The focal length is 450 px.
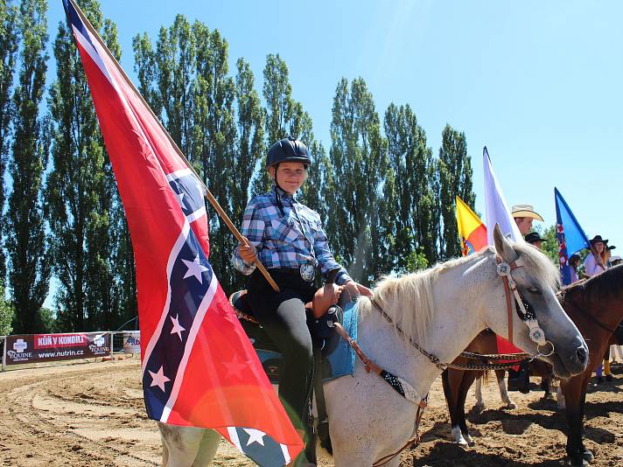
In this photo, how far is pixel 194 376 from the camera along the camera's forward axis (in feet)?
8.48

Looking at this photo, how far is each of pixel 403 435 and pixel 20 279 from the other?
27695 millimetres

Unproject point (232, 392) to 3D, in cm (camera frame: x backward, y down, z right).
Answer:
(-257, 91, -46)

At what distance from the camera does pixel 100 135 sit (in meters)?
26.9

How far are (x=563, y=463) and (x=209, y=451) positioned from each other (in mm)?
4615

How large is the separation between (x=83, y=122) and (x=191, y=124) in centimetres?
645

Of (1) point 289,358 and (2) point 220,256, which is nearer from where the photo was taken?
(1) point 289,358

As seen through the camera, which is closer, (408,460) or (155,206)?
(155,206)

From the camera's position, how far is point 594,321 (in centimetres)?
629

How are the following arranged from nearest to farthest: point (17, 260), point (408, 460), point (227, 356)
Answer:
point (227, 356) → point (408, 460) → point (17, 260)

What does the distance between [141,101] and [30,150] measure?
27.4 m

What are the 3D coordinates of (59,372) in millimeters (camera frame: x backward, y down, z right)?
(-15655, 4888, -8869)

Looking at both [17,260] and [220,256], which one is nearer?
[17,260]

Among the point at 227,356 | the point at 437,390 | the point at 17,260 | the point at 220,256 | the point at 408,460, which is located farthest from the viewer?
the point at 220,256

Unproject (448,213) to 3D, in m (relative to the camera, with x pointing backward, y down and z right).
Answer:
(-35.08, -1.54, 10.72)

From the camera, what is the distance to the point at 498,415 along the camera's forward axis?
26.2 feet

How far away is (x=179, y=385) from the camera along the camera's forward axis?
257cm

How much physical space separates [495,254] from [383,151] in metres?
31.7

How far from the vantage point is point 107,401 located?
1015cm

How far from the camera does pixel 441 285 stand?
130 inches

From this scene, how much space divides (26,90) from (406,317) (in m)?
30.4

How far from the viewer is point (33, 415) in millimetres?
8650

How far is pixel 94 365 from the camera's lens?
18.0 m
